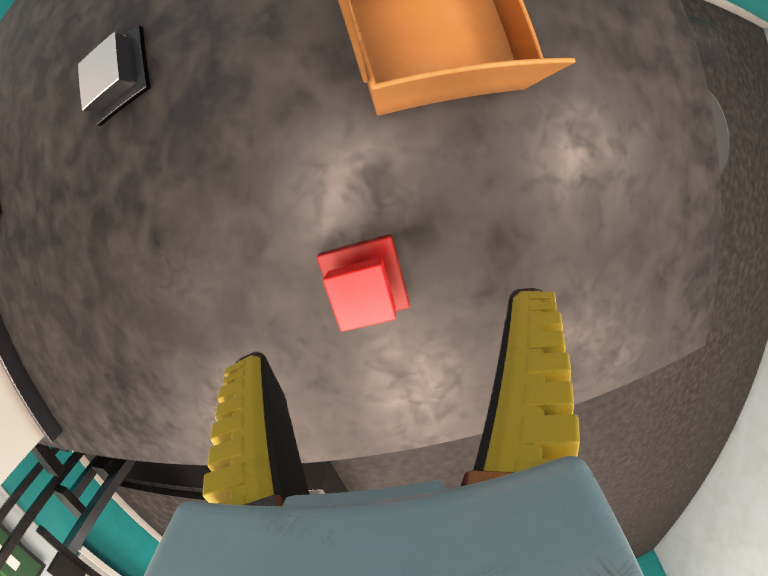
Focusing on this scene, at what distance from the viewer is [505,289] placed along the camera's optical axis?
30.9cm

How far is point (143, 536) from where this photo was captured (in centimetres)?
211.7

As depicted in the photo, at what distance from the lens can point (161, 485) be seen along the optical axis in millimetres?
1518

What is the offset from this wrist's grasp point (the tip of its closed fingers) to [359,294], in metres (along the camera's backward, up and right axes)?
(-0.116, 0.023, -0.021)

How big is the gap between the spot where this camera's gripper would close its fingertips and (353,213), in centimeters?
17.8

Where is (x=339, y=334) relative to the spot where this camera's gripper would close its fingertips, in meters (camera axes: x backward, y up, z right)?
(-0.191, -0.020, -0.047)

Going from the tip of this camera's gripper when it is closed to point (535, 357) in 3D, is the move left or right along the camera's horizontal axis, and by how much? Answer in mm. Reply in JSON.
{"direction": "right", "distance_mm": 40}

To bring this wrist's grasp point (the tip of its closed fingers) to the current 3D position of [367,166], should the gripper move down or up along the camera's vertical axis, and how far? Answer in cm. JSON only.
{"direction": "up", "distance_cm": 13.4}

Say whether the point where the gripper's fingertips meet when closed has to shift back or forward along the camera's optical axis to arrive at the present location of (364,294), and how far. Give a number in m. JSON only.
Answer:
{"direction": "forward", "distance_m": 0.116}

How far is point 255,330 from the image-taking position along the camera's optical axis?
0.33 meters

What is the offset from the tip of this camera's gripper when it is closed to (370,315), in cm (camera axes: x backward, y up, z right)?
(-12.2, 0.6, -1.3)

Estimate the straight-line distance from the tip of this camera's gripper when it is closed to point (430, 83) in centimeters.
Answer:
16.6

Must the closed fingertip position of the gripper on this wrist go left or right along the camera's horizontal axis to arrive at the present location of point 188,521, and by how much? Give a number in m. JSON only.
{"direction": "left", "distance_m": 0.039}

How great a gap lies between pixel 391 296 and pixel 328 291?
0.05m

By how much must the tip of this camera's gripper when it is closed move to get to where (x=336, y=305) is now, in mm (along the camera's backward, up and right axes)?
(-120, 14, -40)

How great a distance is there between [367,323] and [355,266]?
0.154 feet

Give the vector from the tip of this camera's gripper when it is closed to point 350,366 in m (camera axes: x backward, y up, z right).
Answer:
(-0.204, -0.057, -0.038)

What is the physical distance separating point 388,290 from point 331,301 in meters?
0.05

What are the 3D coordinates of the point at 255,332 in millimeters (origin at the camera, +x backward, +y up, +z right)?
(-330, -48, -138)

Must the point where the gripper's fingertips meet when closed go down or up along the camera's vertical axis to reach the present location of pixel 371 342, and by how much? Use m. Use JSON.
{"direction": "down", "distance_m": 0.028}
